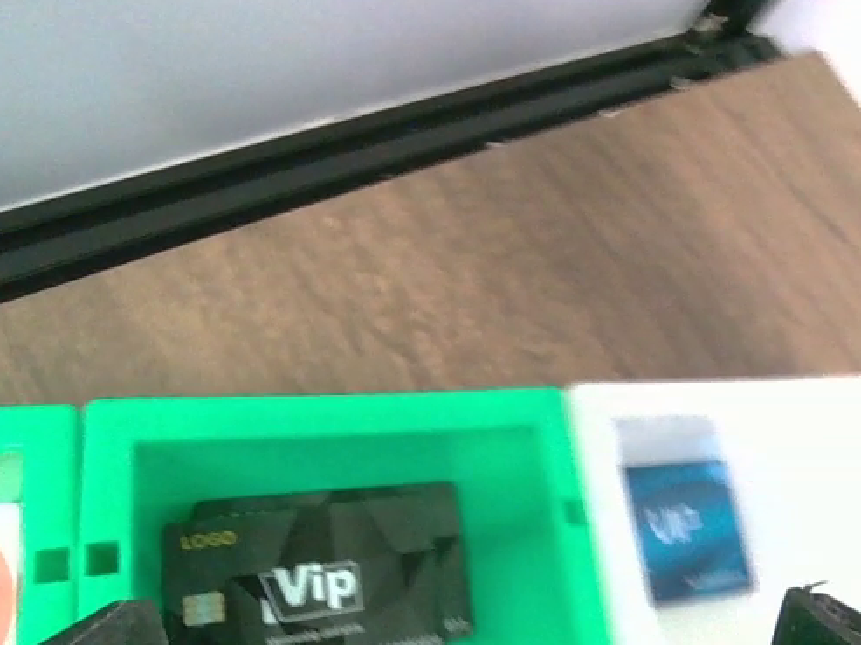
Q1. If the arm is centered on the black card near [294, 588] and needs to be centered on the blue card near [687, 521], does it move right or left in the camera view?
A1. Right.

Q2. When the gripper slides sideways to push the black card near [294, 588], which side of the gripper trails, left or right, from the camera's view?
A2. Right.

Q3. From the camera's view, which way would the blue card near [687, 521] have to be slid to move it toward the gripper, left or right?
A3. Left.

